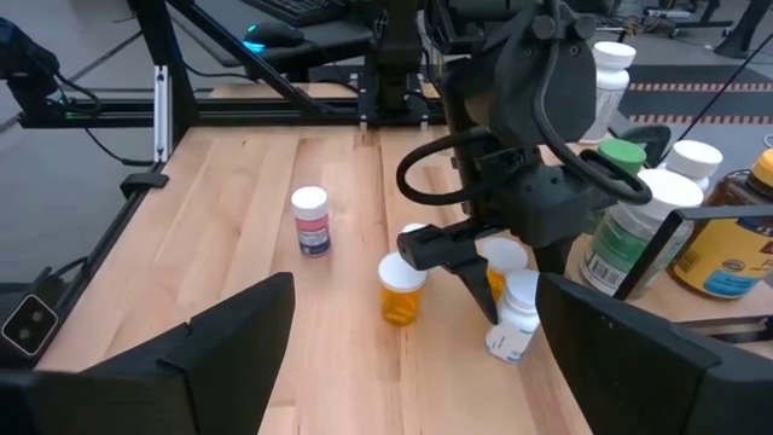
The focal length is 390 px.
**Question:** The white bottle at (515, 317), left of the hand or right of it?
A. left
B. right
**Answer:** B

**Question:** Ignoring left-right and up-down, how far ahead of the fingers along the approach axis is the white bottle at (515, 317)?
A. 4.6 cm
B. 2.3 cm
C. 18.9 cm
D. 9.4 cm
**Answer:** C

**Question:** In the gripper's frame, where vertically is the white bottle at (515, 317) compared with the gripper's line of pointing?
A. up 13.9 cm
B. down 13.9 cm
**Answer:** B

